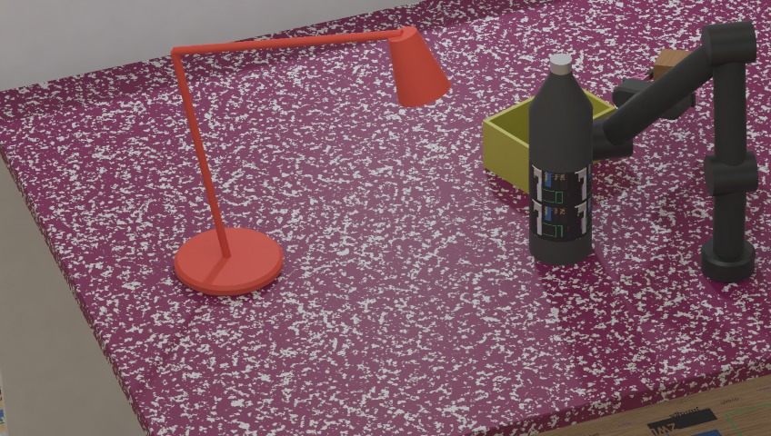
the bottle at <560, 168> z-depth - 457 cm
distant one of the spot at pixel <675, 223>, the spot at pixel <769, 377> - the spot at pixel <769, 377>
camera-to-spot at pixel <541, 151> distance - 457 cm
the spot at pixel <504, 130> depth estimate - 481 cm
estimated depth of the spot at pixel <721, 206> - 457 cm
